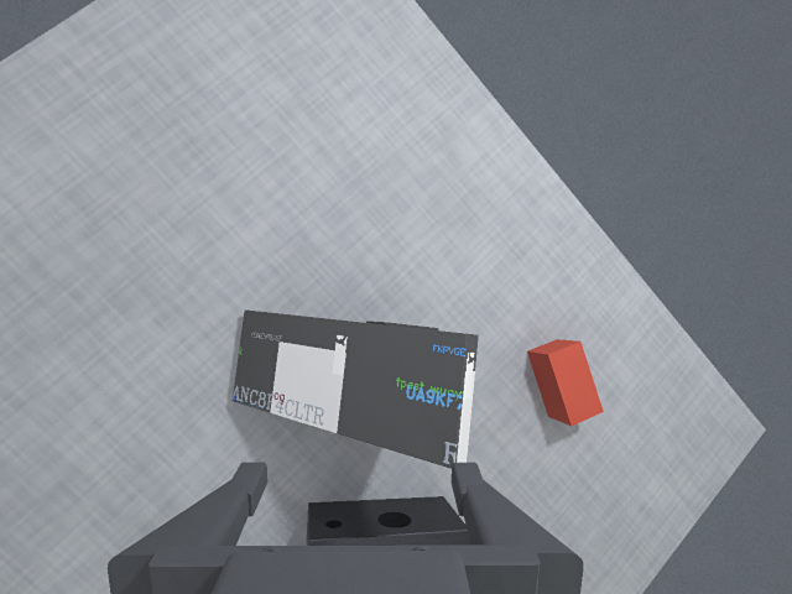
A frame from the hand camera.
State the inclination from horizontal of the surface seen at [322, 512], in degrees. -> 90°.
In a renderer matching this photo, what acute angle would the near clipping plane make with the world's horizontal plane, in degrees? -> 12°.
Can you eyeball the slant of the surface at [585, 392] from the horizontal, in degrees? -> 0°.
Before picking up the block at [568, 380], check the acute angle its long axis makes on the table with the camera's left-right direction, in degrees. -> 71°.
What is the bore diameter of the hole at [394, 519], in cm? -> 2.3 cm.
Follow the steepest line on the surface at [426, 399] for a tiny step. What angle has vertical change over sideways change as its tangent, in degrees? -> 46°.
